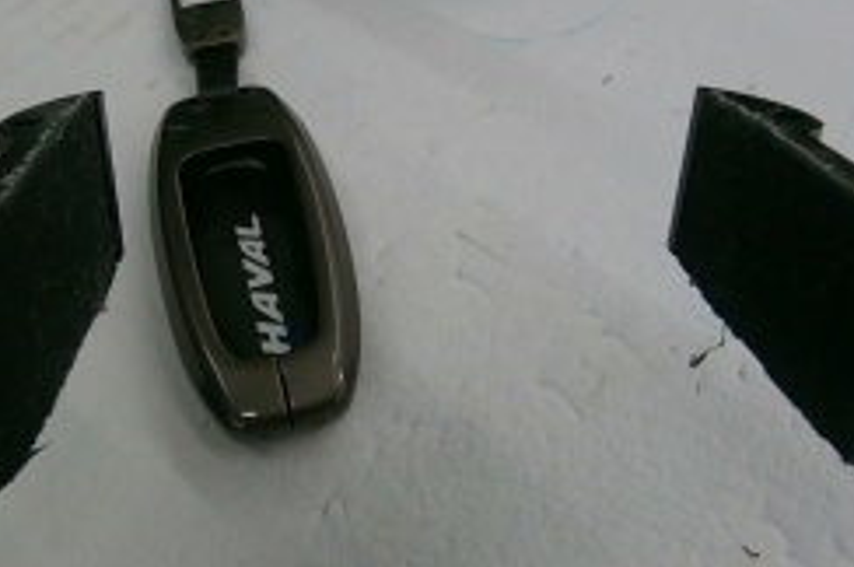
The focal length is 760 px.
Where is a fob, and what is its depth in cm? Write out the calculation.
Position in the image: (250, 232)
Endpoints: (156, 221), (326, 178)
Size in the image = sqrt((326 - 156)^2 + (221 - 178)^2) = 175 px
Actual size ≈ 3.8 cm
Distance from the camera = focal length * actual size / size in the image = 760 * 3.8 / 175 = 16.5 cm
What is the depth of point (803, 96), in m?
0.202
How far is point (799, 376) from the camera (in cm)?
8.6
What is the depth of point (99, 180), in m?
0.103
